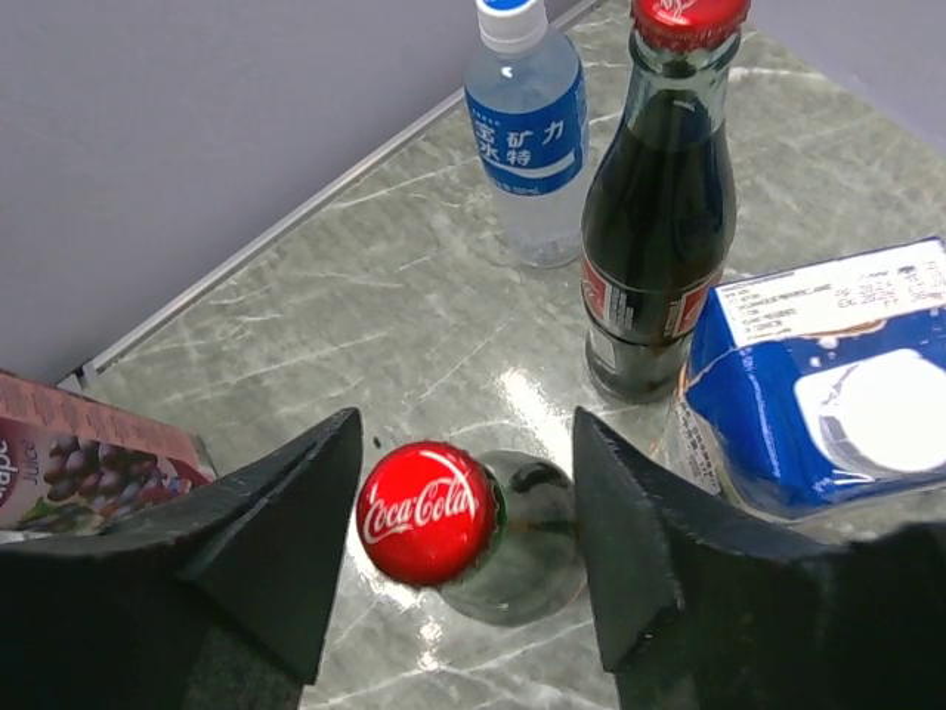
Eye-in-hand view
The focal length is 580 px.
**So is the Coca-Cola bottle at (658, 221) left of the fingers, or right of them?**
Right

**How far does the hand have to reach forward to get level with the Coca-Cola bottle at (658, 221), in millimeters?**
82 mm

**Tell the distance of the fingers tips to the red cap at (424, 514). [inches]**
1.8 in

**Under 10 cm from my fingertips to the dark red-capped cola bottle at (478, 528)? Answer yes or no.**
Yes

